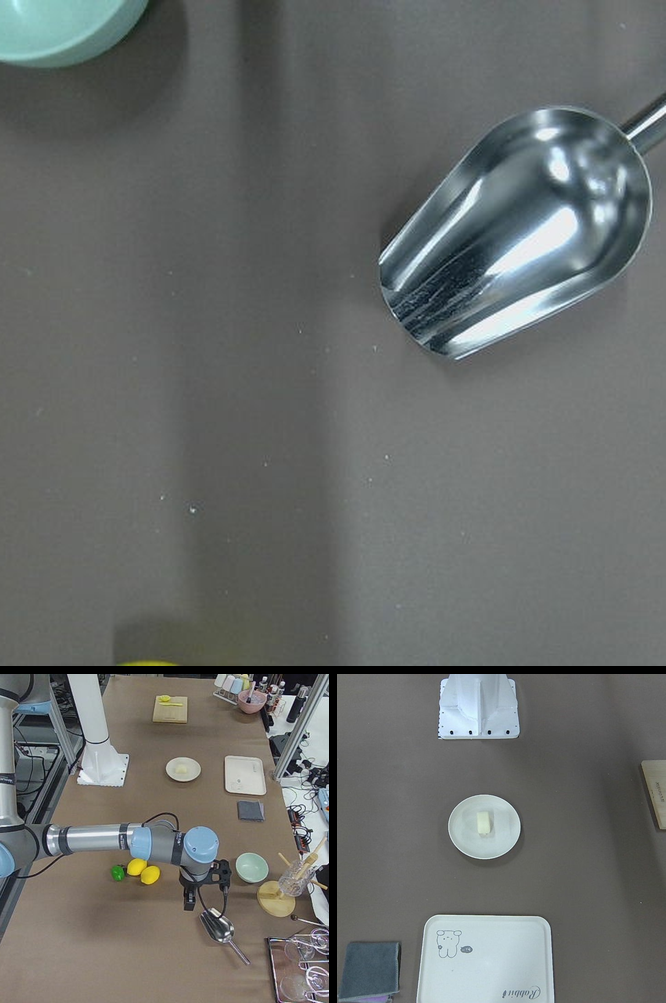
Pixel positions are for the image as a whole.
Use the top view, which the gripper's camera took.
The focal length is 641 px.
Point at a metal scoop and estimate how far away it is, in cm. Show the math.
Position in the image: (522, 230)
Edges: (567, 107), (637, 247)
Size in the image = sqrt((637 - 567)^2 + (247 - 107)^2) = 157 px
True size ≈ 7.9 cm
Distance = focal length * true size / size in the image = 641 * 7.9 / 157 = 32.3 cm
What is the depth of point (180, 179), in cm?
37.1
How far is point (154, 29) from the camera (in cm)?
36.9
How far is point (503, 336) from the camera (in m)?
0.348
